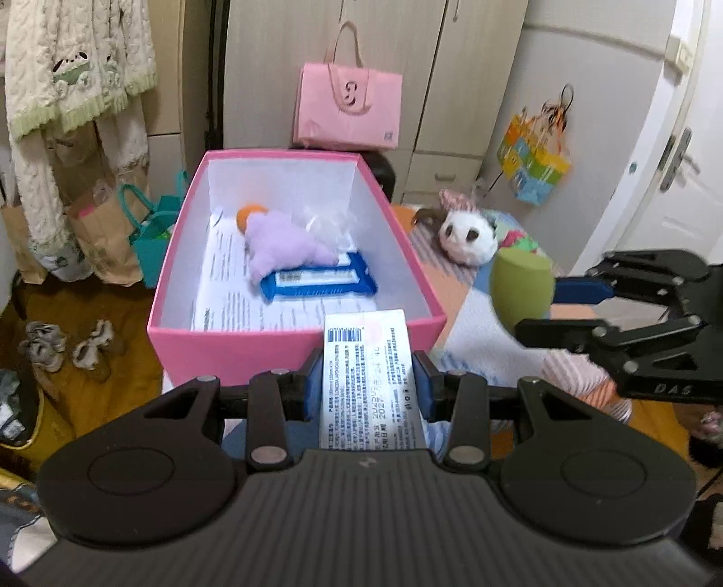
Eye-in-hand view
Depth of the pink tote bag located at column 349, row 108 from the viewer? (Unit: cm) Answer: 93.7 centimeters or so.
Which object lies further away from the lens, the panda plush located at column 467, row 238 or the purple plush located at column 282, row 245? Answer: The panda plush, it's more distant.
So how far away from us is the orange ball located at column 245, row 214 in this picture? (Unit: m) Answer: 0.420 meters from the camera.
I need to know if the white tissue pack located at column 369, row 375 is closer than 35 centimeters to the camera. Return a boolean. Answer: true
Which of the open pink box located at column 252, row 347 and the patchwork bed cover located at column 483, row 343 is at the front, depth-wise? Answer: It looks like the open pink box is nearer.
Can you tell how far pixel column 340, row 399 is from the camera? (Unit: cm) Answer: Pixel column 340, row 399 sits about 13.3 centimeters away.
